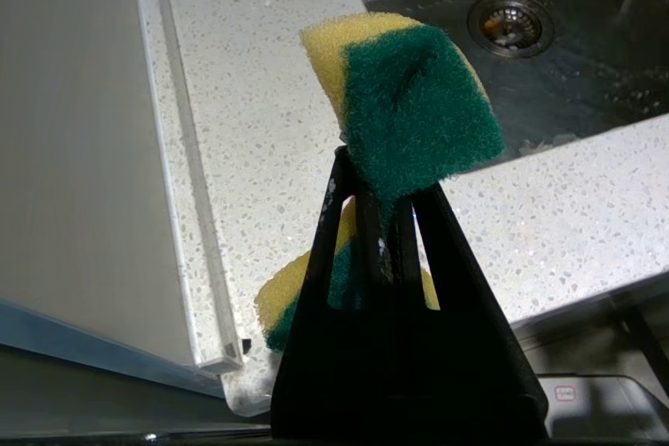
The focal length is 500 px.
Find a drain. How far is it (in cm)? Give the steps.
Position in the image: (509, 21)
Endpoints: (468, 25), (552, 25)
Size in the image = 552 - 468 = 84 px
Actual size ≈ 11.5 cm
Distance from the camera = focal length · actual size / size in the image = 500 · 11.5 / 84 = 68.5 cm
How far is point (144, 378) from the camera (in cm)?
21.6
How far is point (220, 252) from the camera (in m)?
0.31
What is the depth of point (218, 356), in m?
0.25
